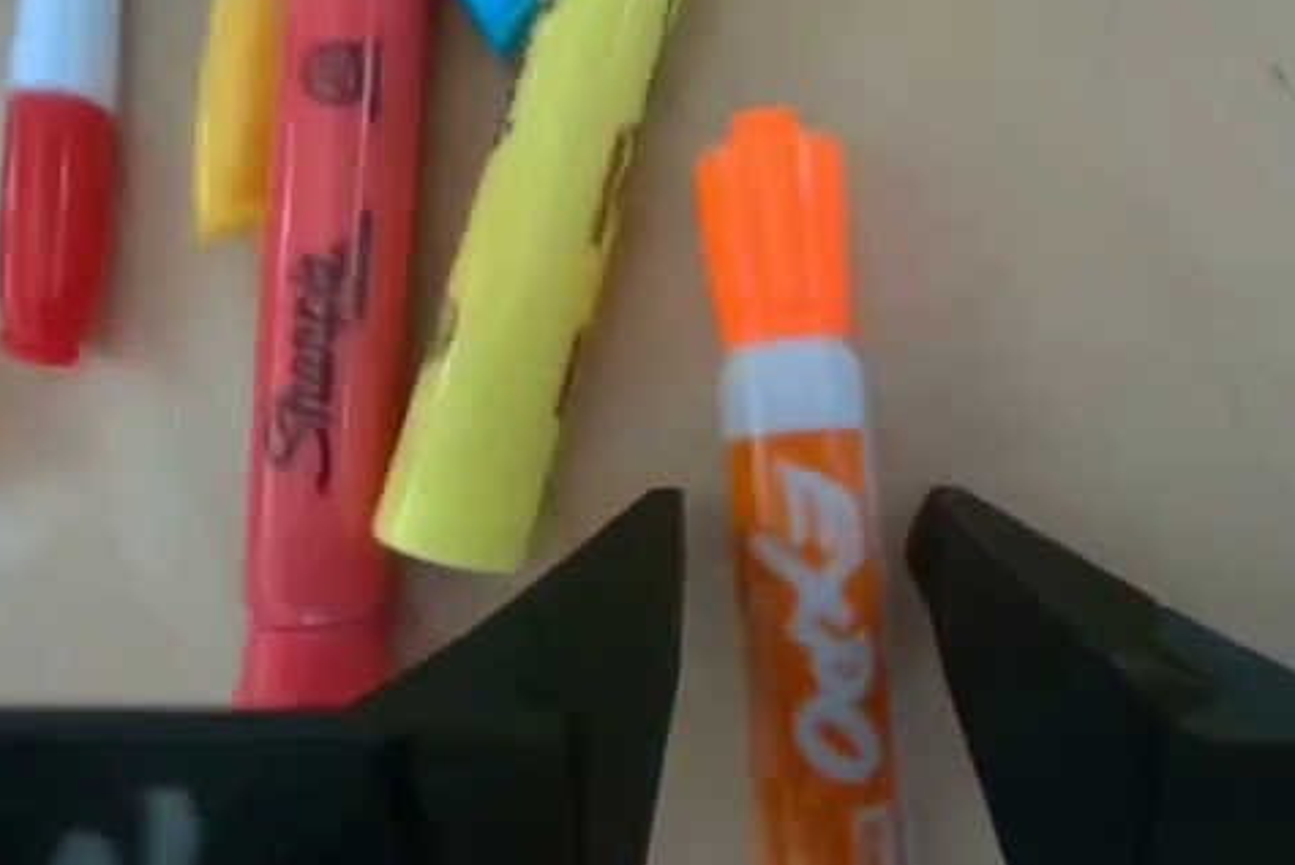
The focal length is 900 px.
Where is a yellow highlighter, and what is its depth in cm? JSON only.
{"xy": [538, 230], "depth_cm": 10.1}
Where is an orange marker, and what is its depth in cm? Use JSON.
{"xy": [805, 585], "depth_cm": 9.6}
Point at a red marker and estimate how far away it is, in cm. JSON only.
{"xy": [328, 315], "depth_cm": 10.3}
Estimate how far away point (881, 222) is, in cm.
10.8
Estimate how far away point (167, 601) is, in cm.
11.9
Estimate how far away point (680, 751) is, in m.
0.106
